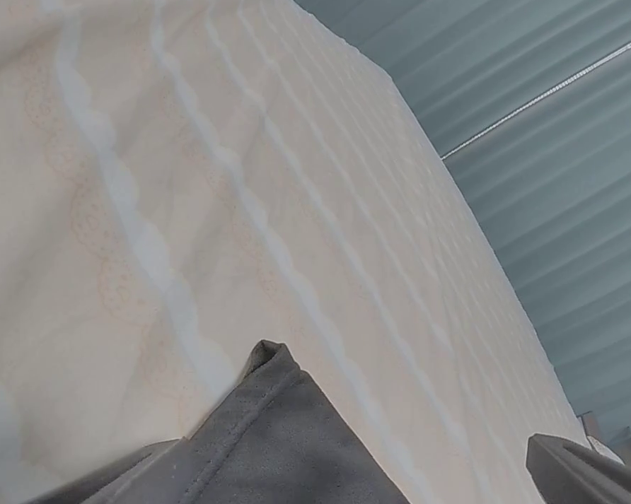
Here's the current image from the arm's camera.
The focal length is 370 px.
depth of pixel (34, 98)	12.2 centimeters.
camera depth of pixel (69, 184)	12.1 centimeters.
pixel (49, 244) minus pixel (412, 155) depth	-56.1 centimeters.
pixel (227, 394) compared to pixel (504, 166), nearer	Pixel (227, 394).
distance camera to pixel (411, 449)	19.9 centimeters.
